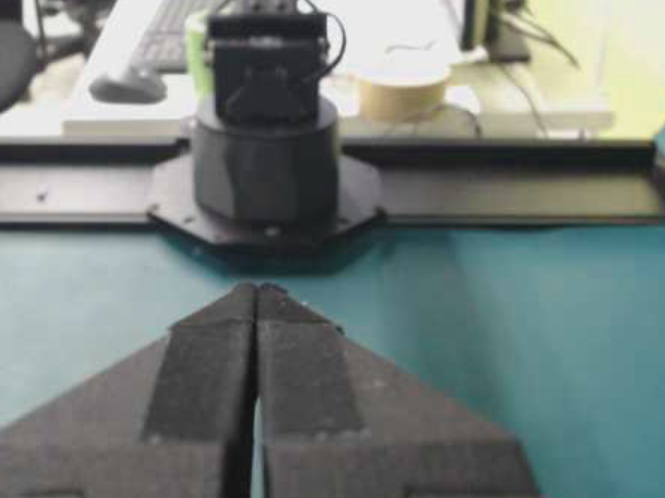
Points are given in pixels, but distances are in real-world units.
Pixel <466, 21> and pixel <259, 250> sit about 59.9 cm from each other.
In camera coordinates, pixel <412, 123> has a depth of 94.8 cm.
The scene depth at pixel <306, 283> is 59.9 cm.
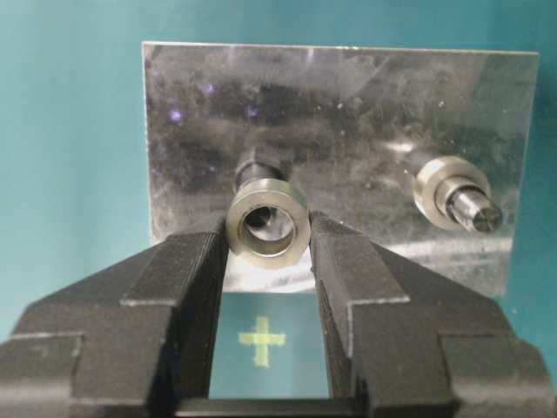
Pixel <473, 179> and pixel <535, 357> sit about 12.3 cm from each other.
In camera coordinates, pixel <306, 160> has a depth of 21.9 cm.
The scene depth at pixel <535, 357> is 7.9 cm.
